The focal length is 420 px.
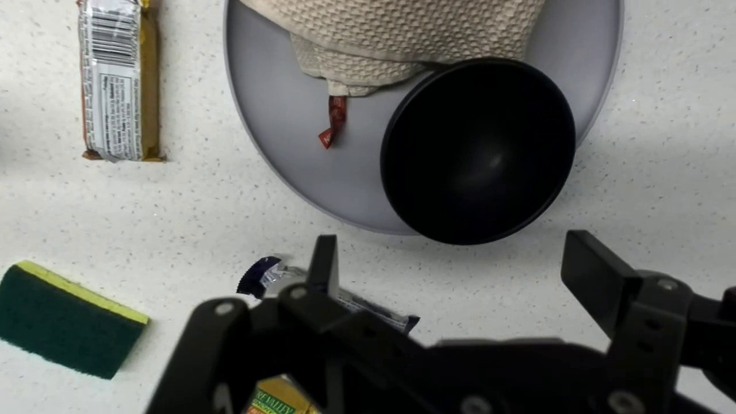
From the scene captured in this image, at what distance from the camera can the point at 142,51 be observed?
0.884ft

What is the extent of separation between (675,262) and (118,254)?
475mm

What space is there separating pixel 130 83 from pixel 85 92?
0.03 metres

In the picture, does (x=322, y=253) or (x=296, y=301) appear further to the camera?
(x=322, y=253)

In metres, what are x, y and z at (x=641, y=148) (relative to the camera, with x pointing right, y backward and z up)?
(0.213, -0.332, 0.046)

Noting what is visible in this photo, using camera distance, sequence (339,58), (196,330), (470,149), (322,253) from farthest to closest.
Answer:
1. (470,149)
2. (339,58)
3. (322,253)
4. (196,330)

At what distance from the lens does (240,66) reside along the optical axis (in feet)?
0.93

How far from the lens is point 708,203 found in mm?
351

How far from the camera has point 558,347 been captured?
0.319 feet

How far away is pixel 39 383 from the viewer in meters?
0.39

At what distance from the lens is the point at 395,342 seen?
0.09 meters

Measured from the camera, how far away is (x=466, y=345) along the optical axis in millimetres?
98

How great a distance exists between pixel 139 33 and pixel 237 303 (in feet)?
0.76

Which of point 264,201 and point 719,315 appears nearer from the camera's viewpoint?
point 719,315

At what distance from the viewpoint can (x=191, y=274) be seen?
0.35 m

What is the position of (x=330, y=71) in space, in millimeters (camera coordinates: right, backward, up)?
(-27, -281, 91)

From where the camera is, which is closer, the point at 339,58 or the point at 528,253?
the point at 339,58

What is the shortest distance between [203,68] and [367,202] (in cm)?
15.1

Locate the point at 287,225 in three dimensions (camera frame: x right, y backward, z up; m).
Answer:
(-0.068, -0.342, -0.015)

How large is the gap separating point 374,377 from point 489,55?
0.783ft

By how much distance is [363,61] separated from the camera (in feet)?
0.90

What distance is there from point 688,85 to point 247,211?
34.9 cm

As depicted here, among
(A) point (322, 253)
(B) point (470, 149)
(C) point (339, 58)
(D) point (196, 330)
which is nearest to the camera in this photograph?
(D) point (196, 330)
